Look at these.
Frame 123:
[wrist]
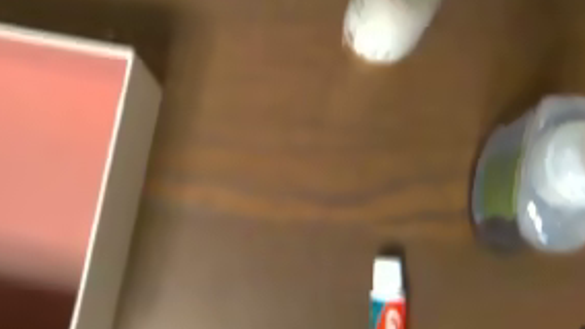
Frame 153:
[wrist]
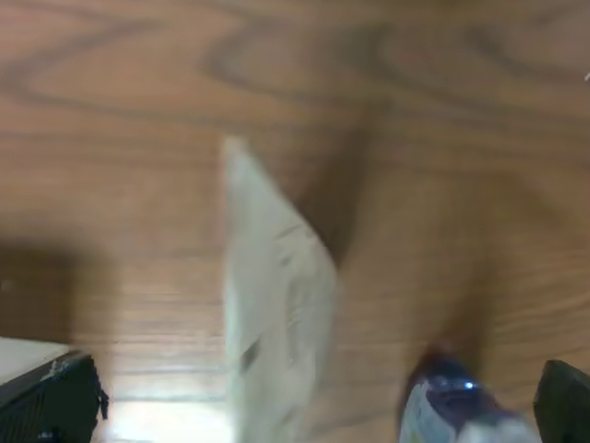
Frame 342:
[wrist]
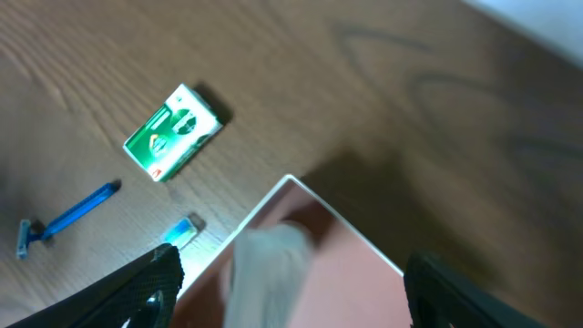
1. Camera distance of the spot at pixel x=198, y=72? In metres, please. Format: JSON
{"value_m": 0.324}
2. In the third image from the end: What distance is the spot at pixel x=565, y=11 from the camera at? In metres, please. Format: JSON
{"value_m": 0.457}
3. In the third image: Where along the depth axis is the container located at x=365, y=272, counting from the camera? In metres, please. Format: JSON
{"value_m": 0.284}
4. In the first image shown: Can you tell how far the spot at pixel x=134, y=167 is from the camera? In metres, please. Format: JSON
{"value_m": 0.406}
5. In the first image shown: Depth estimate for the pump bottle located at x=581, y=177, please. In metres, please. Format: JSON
{"value_m": 0.302}
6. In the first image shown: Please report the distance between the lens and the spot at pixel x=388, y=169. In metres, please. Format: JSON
{"value_m": 0.443}
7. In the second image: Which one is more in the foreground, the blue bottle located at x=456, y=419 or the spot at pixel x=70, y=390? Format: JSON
{"value": "spot at pixel x=70, y=390"}
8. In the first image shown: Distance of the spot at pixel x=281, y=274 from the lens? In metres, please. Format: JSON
{"value_m": 0.433}
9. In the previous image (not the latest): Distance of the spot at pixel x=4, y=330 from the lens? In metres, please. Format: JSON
{"value_m": 0.290}
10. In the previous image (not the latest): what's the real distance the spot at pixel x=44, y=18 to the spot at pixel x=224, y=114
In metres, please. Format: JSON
{"value_m": 0.133}
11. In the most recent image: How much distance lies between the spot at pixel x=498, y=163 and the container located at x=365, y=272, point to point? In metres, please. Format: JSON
{"value_m": 0.166}
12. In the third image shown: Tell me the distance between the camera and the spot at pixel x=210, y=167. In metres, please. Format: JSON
{"value_m": 0.311}
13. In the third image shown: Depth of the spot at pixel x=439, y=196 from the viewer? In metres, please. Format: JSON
{"value_m": 0.285}
